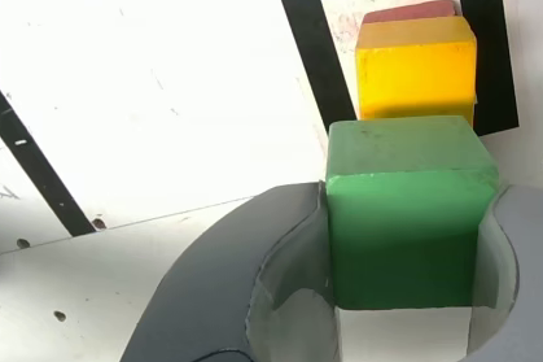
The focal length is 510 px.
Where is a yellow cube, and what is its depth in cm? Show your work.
Pixel: (415, 72)
Endpoints: (358, 70), (476, 70)
Apparent span = 476 - 358 = 118 px
True span ≈ 3.9 cm
Depth = focal length · true span / apparent span = 510 · 3.9 / 118 = 16.9 cm
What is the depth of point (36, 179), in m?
0.313
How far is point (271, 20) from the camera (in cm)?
24.3
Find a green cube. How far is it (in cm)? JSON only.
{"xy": [410, 209], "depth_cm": 11.1}
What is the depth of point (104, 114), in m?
0.282
